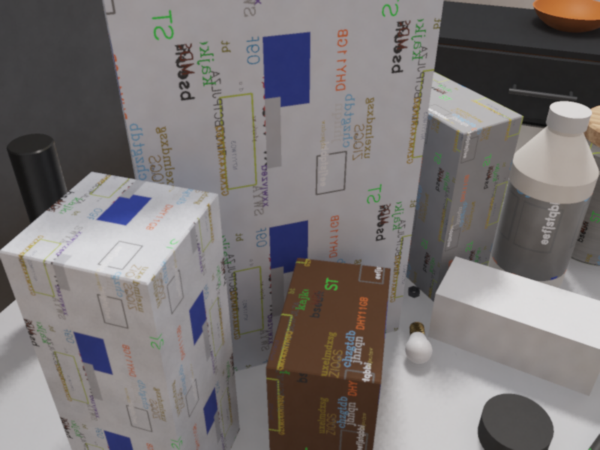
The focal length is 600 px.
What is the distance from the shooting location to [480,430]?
0.402 metres

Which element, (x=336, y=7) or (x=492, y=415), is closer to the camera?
(x=336, y=7)

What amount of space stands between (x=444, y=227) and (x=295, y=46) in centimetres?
21.3

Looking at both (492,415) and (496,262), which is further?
(496,262)

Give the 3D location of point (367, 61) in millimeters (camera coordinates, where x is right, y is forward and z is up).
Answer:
(38, 343, 93)

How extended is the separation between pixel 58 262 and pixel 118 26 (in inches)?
4.63

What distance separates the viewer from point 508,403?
16.06 inches

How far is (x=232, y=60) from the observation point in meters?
0.317

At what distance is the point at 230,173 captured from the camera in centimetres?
35.5

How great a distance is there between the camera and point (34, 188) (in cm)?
42.4

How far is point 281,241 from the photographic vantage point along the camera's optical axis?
1.301ft

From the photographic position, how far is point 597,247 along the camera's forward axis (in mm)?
539

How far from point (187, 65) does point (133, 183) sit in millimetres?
67

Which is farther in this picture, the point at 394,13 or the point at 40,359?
the point at 394,13

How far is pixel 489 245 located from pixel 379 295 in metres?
0.180

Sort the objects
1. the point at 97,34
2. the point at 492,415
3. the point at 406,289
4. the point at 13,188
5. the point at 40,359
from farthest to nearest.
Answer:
the point at 97,34
the point at 13,188
the point at 406,289
the point at 492,415
the point at 40,359

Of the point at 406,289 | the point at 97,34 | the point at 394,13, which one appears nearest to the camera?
the point at 394,13

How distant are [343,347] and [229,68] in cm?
16.7

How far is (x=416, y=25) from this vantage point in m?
0.340

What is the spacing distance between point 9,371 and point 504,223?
1.361 feet

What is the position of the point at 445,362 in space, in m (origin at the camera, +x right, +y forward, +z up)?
(0.112, 0.462, -0.106)

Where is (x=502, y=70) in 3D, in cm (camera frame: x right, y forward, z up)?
(42.3, 125.5, 32.4)

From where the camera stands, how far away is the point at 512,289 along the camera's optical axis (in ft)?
1.508
